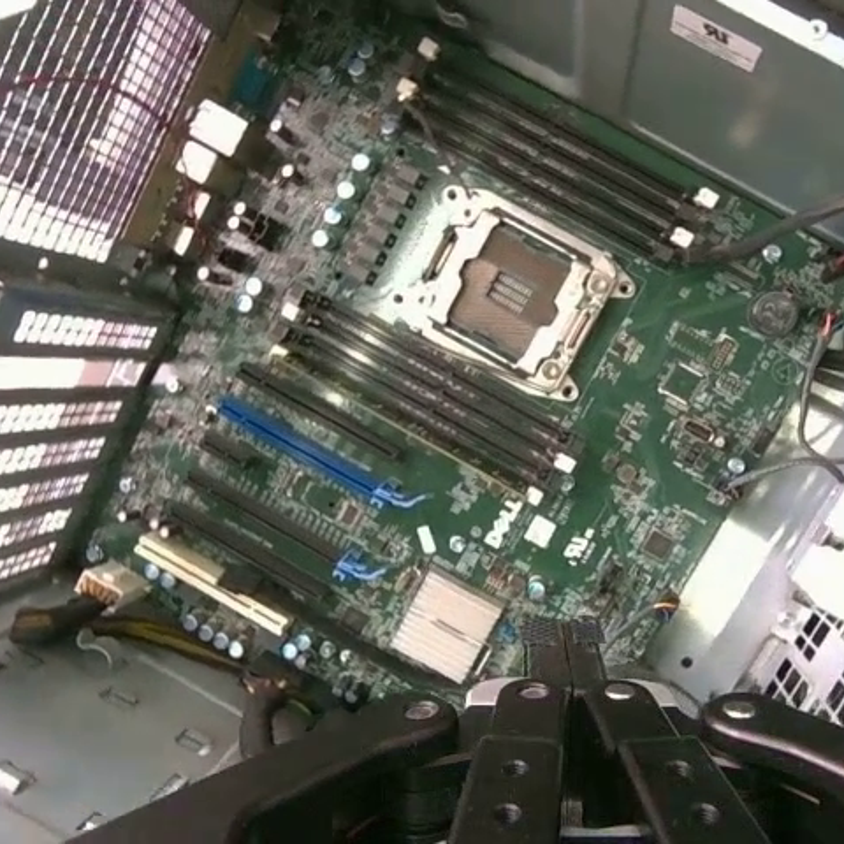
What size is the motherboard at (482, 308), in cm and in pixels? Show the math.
Real size ≈ 30.5 cm
Edge pixels: (295, 665), (586, 112)
Apparent size = √((586 - 295)² + (665 - 112)²) = 625 px
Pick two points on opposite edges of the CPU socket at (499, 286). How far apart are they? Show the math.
Real size ≈ 8.4 cm
Edge pixels: (434, 252), (590, 333)
Apparent size = √((590 - 434)² + (333 - 252)²) = 176 px
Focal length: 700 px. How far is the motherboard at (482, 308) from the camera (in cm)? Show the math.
Distance from the camera = focal length · real size / apparent size = 700 · 30.5 / 625 = 34.2 cm
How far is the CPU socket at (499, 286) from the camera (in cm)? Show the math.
Distance from the camera = focal length · real size / apparent size = 700 · 8.4 / 176 = 33.4 cm
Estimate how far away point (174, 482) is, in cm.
35.5
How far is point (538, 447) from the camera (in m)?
0.334
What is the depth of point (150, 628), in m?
0.343
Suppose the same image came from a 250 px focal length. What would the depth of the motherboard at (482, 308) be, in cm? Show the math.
Distance from the camera = focal length · real size / apparent size = 250 · 30.5 / 625 = 12.2 cm
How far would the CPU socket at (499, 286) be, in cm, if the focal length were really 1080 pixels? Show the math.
Distance from the camera = focal length · real size / apparent size = 1080 · 8.4 / 176 = 51.5 cm
